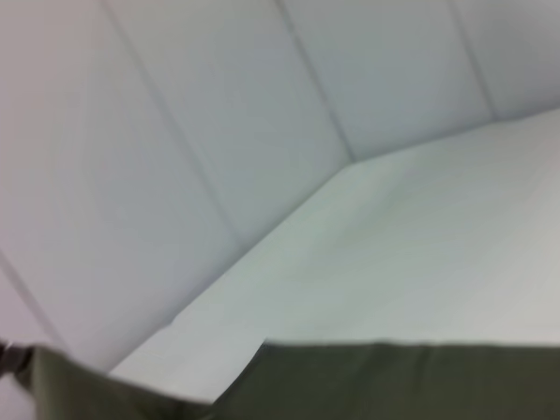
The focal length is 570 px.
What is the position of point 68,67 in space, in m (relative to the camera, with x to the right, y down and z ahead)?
(-0.367, -0.246, 1.003)

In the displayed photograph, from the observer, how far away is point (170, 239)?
1.088 m

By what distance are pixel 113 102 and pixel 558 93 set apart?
0.776 metres

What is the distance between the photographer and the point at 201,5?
1.182 meters

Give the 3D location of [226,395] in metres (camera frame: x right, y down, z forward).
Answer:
(-0.062, 0.216, 0.665)

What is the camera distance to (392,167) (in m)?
1.172

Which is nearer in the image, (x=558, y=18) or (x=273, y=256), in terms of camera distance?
(x=558, y=18)

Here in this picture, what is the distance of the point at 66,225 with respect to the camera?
0.974 meters

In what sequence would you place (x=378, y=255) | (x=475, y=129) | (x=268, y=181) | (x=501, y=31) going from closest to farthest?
(x=378, y=255)
(x=501, y=31)
(x=475, y=129)
(x=268, y=181)

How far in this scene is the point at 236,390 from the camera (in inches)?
26.12

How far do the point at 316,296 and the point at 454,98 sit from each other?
54.4 centimetres

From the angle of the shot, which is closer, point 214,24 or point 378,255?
point 378,255

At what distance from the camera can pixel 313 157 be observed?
1.333 metres

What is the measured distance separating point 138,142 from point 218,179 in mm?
180

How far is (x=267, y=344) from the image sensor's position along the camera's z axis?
2.413 ft

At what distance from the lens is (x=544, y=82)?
3.178 ft

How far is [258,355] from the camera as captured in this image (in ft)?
2.355

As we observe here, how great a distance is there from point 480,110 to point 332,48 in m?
0.359

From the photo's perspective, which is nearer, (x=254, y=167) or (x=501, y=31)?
(x=501, y=31)

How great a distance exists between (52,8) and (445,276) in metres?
0.795

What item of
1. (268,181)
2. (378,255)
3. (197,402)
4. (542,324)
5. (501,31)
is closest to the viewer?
(542,324)

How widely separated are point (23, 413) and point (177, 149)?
20.77 inches

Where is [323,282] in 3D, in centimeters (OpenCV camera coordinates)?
(6.3, 10.6, 82.4)
